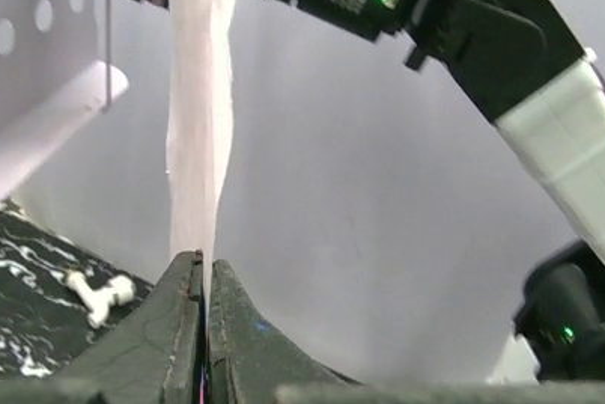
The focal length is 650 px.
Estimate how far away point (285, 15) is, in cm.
76.4
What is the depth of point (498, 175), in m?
0.72
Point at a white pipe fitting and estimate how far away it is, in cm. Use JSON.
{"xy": [103, 299], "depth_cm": 92.4}
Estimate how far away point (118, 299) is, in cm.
93.1
